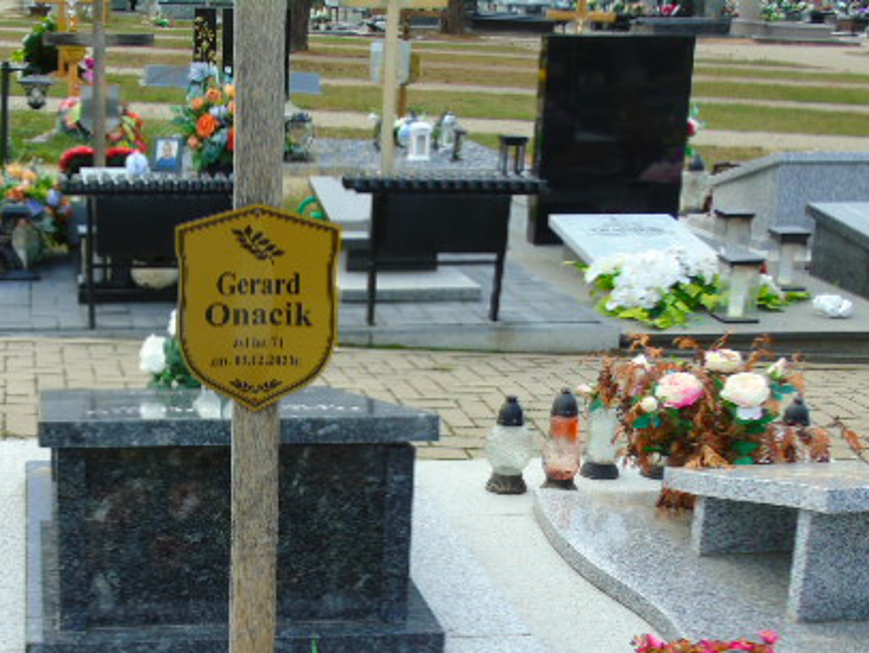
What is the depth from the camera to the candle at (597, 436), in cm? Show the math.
Edges: (606, 407), (598, 480)
Physical size across the line of sight ≈ 21.0 cm
Size in pixels = sqrt((606 - 598)^2 + (480 - 407)^2) = 73 px
Focal length ≈ 1580 px
Depth = focal length * physical size / size in pixels = 1580 * 21.0 / 73 = 454.5 cm
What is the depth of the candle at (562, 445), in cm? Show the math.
Edges: (566, 388), (561, 489)
Physical size across the line of sight ≈ 28.1 cm
Size in pixels = sqrt((566 - 561)^2 + (489 - 388)^2) = 101 px
Depth = focal length * physical size / size in pixels = 1580 * 28.1 / 101 = 439.6 cm
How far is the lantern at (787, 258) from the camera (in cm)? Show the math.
Edges: (790, 226), (790, 291)
Physical size across the line of sight ≈ 28.2 cm
Size in pixels = 291 - 226 = 65 px
Depth = focal length * physical size / size in pixels = 1580 * 28.2 / 65 = 685.5 cm
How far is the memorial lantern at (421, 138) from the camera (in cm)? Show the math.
Edges: (422, 120), (418, 162)
Physical size across the line of sight ≈ 27.5 cm
Size in pixels = sqrt((422 - 418)^2 + (162 - 120)^2) = 42 px
Depth = focal length * physical size / size in pixels = 1580 * 27.5 / 42 = 1034.5 cm
